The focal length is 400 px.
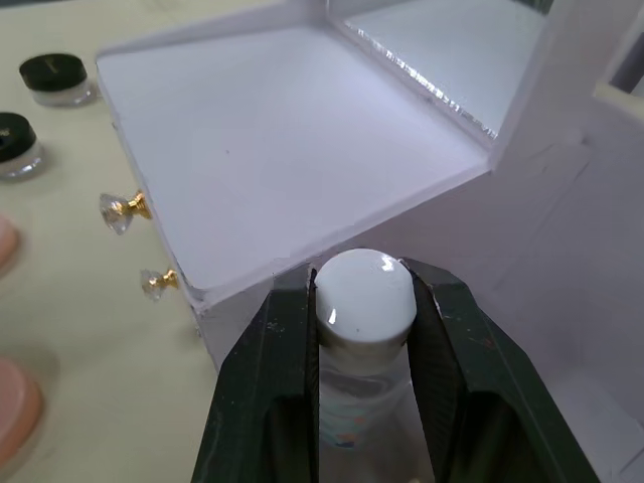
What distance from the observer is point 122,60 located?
18.8 cm

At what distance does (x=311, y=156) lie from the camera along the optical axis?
14.8 cm

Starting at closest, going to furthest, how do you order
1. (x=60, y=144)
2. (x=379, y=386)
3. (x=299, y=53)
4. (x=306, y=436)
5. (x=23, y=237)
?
1. (x=306, y=436)
2. (x=379, y=386)
3. (x=299, y=53)
4. (x=23, y=237)
5. (x=60, y=144)

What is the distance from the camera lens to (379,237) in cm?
12.8

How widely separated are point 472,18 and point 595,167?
0.365 ft

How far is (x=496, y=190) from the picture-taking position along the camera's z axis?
0.494ft

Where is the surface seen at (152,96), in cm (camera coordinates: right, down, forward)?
(-7.5, -6.1, 17.1)

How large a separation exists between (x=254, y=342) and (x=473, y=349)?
36 mm

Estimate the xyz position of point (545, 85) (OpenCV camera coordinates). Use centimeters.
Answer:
(6.6, -4.5, 11.6)

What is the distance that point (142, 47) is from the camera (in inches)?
7.69

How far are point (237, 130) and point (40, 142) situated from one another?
0.868 ft

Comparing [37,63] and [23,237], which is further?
[37,63]

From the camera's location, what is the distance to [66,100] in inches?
14.19

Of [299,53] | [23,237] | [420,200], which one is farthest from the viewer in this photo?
[23,237]

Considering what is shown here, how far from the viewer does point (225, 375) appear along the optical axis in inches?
2.48

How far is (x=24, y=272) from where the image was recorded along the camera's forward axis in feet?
0.791

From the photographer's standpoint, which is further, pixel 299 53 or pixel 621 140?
pixel 299 53

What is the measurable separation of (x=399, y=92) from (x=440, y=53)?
0.120 ft

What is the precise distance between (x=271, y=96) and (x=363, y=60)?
0.055 meters

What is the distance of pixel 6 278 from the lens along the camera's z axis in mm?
237

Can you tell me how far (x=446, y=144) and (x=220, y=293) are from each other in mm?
103

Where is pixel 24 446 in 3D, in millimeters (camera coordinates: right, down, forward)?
(-141, 99, 183)
